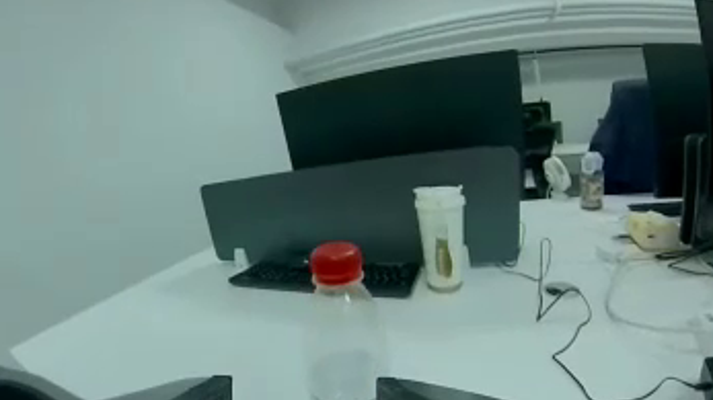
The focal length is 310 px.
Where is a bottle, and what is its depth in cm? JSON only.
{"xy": [346, 339], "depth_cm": 18.1}
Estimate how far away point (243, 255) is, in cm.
87.7
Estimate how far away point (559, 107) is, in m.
2.500
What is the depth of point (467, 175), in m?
0.571
